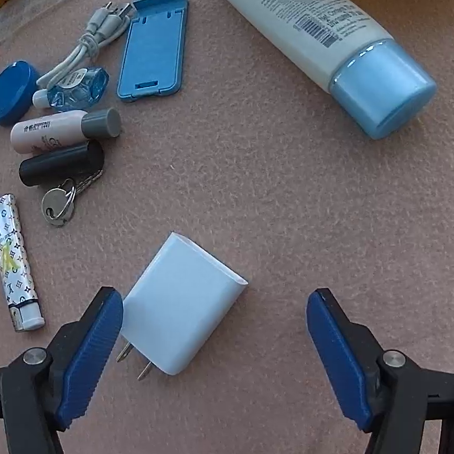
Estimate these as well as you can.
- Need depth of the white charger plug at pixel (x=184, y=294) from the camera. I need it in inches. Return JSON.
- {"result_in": 5}
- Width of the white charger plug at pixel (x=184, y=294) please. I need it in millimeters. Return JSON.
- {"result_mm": 35}
